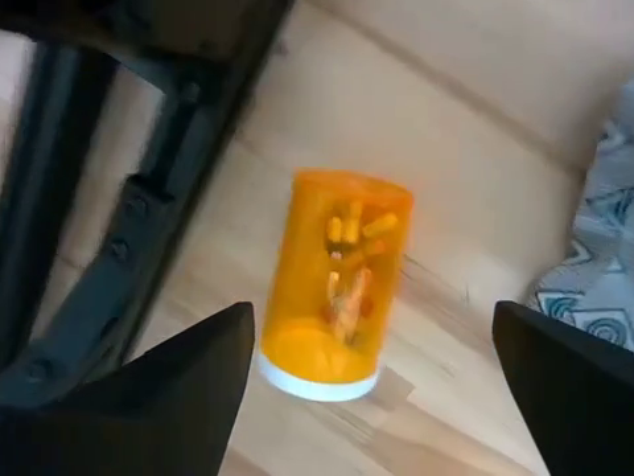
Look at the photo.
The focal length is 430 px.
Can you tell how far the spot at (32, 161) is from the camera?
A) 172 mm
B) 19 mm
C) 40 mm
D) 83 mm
A)

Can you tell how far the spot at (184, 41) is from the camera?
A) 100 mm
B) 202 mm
A)

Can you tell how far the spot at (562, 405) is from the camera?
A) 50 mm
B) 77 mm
B)

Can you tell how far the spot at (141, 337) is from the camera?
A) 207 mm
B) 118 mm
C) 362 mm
A)

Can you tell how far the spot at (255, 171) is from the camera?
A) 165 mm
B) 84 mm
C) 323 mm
A)

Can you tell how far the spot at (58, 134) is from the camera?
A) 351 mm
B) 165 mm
B)

